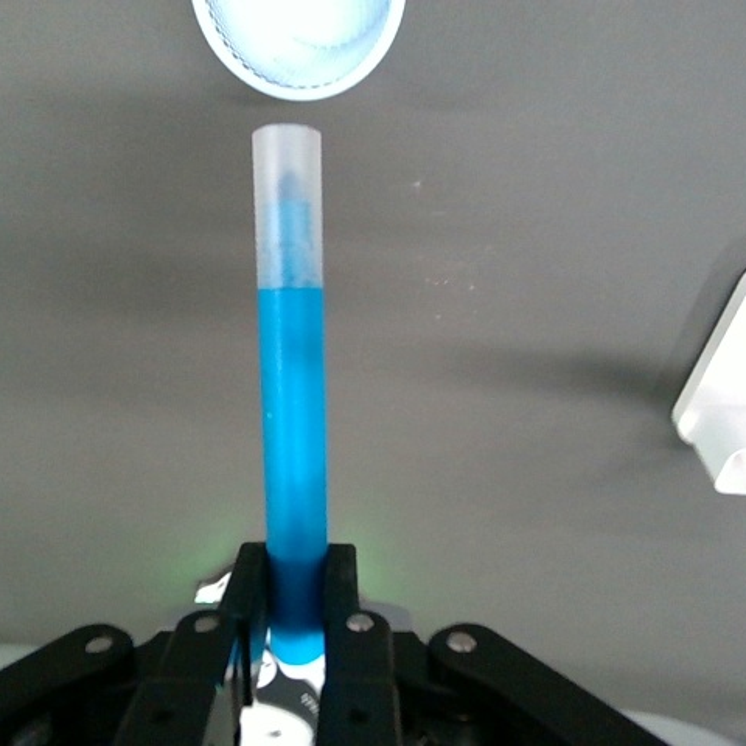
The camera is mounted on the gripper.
object length the blue marker ... 5.0 inches.
the blue marker breadth ... 0.6 inches.
the blue marker depth (from camera) ... 5.3 inches.
